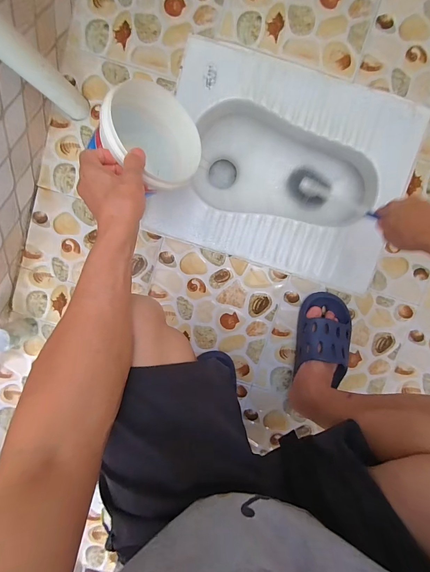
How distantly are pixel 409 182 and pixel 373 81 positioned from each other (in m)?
0.226

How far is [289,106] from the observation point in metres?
0.563

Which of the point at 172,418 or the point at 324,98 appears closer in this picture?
the point at 172,418

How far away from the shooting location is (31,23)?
0.471 meters

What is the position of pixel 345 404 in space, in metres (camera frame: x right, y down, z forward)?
(0.219, 0.196, 0.472)

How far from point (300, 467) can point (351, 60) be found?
2.501 feet

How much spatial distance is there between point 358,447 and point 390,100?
25.61 inches

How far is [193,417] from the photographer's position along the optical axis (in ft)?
1.207

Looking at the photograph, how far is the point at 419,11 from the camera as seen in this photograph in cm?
51.7

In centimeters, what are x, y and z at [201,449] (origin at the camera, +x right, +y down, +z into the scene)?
(-1.6, 20.5, 36.5)

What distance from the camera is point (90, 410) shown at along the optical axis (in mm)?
274

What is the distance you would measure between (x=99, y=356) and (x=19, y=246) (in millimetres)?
503

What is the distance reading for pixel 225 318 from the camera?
25.44 inches

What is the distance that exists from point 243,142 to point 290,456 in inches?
27.60

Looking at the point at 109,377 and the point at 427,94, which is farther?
the point at 427,94

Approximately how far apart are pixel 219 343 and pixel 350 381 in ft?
1.051

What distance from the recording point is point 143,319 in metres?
0.346

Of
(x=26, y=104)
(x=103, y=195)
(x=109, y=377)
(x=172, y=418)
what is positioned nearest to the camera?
(x=109, y=377)

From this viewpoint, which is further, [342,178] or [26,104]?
[342,178]

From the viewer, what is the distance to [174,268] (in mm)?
636

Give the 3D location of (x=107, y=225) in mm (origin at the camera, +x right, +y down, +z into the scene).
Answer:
(-122, -70, 313)

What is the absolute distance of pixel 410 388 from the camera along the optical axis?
650 millimetres

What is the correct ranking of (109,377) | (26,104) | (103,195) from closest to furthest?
(109,377) → (103,195) → (26,104)
